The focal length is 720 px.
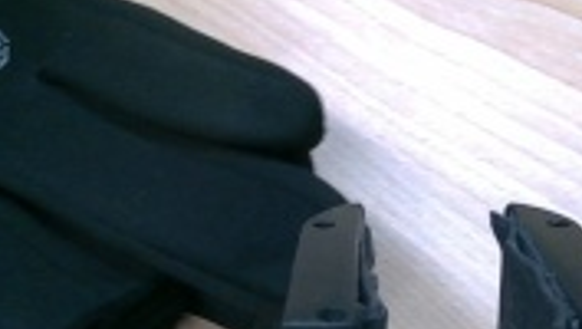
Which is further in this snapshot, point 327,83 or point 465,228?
point 327,83

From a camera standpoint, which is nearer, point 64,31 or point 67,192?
point 67,192

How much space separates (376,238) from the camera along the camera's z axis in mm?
158

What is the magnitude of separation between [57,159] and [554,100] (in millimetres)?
115

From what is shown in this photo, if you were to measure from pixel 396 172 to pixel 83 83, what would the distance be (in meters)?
0.075

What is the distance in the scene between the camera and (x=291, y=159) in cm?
15.8

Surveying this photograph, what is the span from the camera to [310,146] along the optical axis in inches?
6.18

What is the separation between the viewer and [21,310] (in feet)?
0.492

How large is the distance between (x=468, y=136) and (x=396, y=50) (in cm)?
3.3

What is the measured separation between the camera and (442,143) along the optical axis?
0.167 meters

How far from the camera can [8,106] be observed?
0.179 m

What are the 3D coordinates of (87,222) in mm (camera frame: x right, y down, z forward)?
(-42, 12, 154)

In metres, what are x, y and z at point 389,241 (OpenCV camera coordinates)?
(0.022, 0.017, 0.156)

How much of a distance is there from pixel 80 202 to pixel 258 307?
5.1cm

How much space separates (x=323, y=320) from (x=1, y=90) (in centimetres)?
13.5

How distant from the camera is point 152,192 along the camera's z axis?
6.12 inches

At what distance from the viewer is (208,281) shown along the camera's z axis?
0.453ft

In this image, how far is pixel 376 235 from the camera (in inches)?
6.23

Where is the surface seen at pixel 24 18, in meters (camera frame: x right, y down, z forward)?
(-0.068, -0.037, 0.195)

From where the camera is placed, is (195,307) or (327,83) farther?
(327,83)
